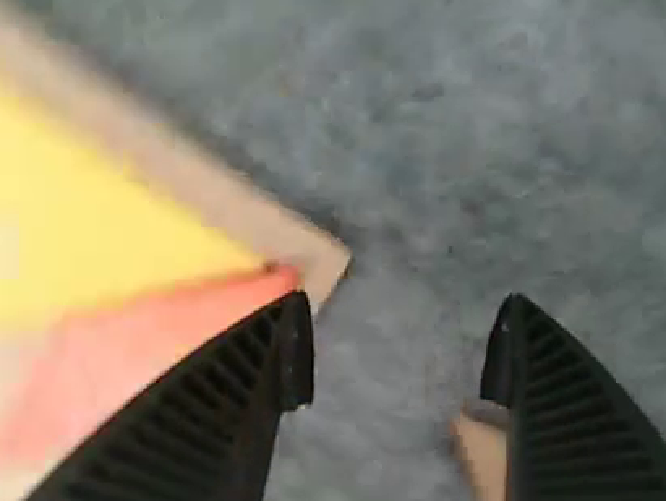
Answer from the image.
How far is it from the surface at (501, 80) over to the surface at (315, 415)? Report lengths in centimeters.
around 9.0 cm

How far is it from the surface at (428, 441) over to the surface at (111, 52)? Report lengths in centimeters.
around 11.6 cm

How far is it from the surface at (517, 64) over to the surface at (211, 4)? Report lengths in centimeters.
around 6.9 cm

